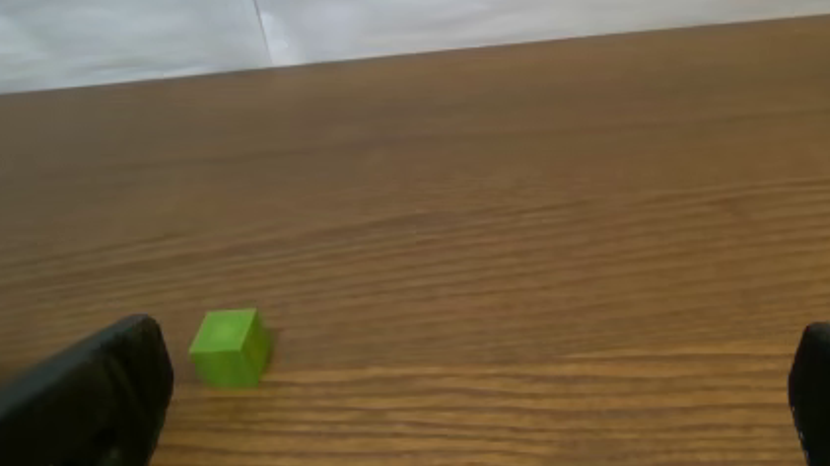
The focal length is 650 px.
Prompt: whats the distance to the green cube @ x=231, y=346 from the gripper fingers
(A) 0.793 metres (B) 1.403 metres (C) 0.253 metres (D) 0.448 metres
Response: C

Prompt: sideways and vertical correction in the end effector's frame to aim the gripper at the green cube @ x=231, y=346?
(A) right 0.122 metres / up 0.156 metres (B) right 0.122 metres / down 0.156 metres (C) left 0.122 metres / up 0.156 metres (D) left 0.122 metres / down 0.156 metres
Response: D

